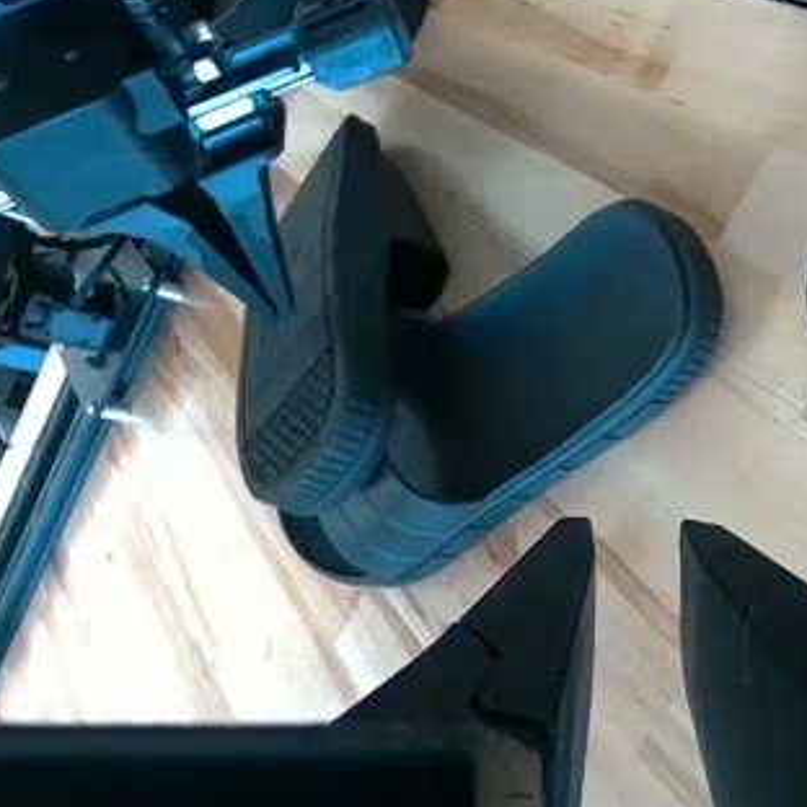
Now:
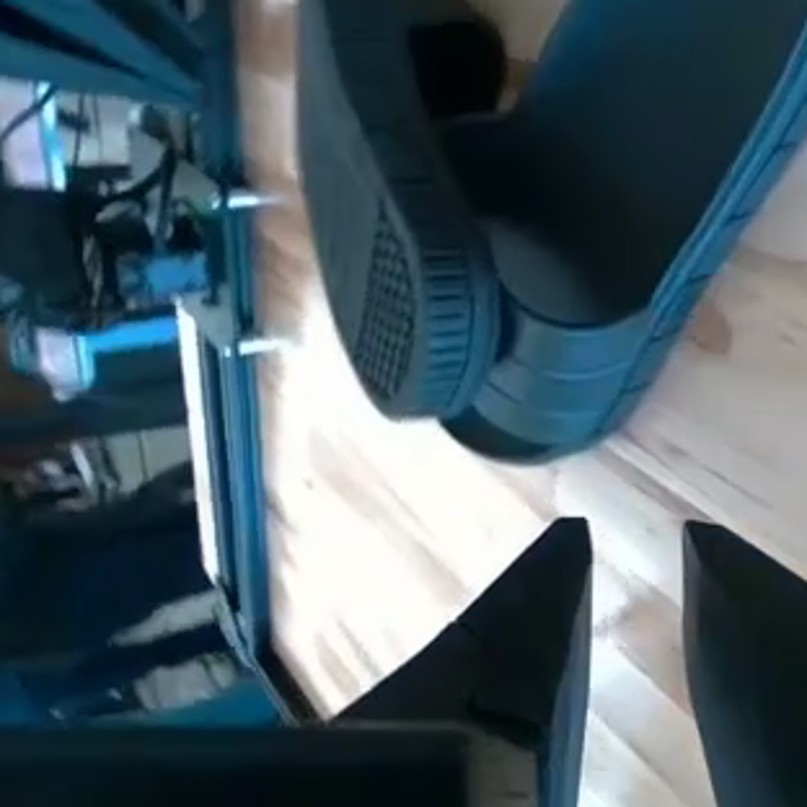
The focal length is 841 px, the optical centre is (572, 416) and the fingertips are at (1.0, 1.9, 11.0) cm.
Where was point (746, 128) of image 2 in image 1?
[594, 412]
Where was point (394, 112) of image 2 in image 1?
[362, 289]
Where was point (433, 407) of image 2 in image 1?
[298, 501]
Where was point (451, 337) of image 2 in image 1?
[342, 453]
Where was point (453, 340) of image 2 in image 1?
[342, 455]
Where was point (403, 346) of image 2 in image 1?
[300, 445]
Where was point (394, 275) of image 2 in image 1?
[317, 394]
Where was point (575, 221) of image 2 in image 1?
[451, 421]
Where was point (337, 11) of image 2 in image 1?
[345, 206]
